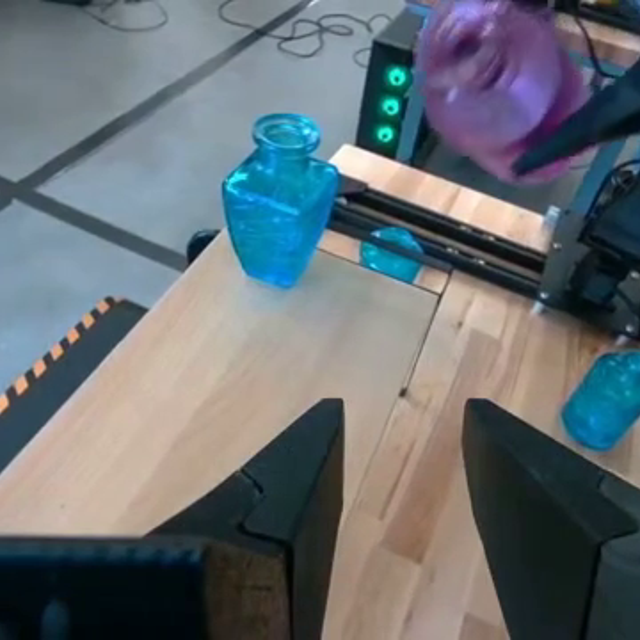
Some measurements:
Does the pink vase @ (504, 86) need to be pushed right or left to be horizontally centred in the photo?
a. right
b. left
b. left
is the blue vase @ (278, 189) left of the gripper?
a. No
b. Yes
b. Yes
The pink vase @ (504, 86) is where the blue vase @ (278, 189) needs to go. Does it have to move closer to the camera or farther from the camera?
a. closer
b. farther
a. closer
